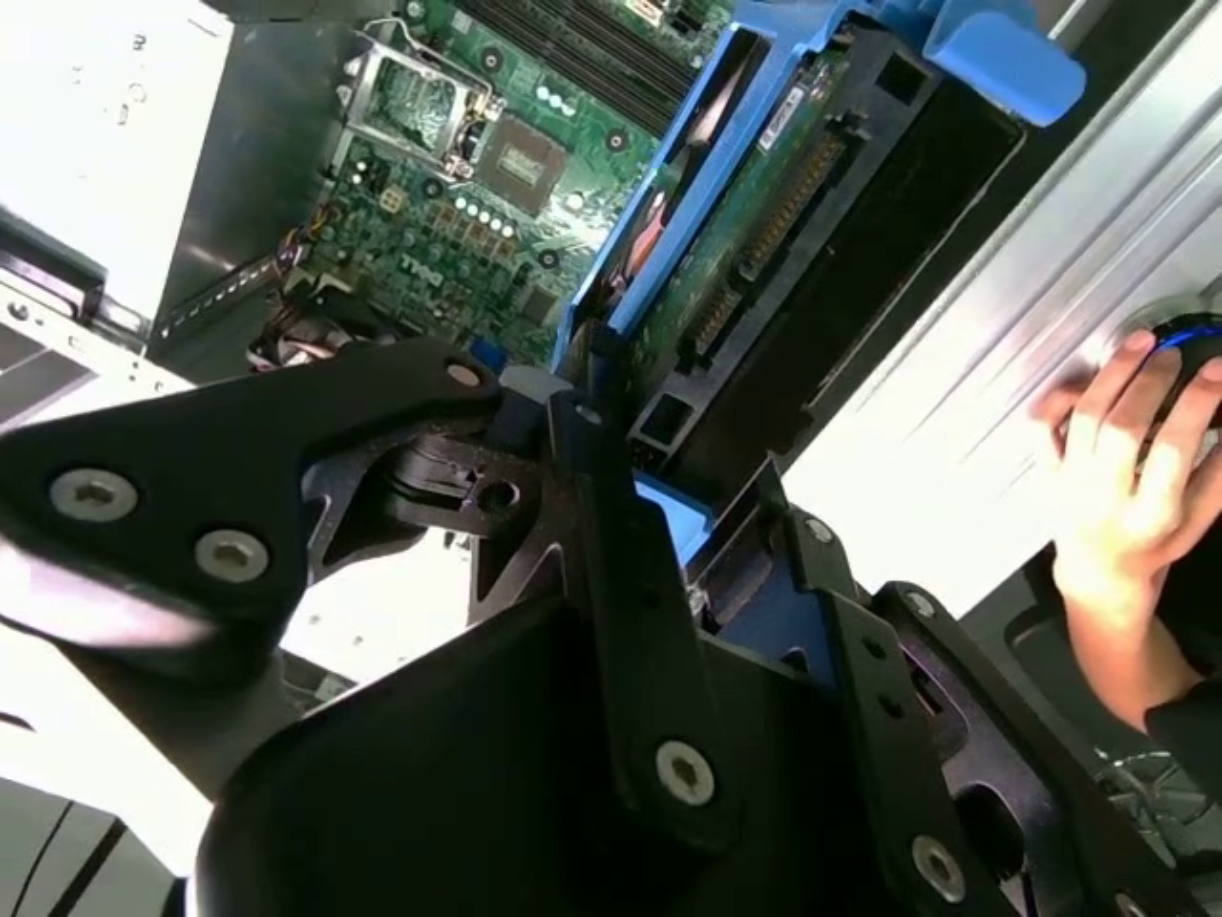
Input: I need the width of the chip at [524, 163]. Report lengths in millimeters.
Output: 41 millimeters
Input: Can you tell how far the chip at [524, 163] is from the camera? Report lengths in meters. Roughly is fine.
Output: 0.41 meters
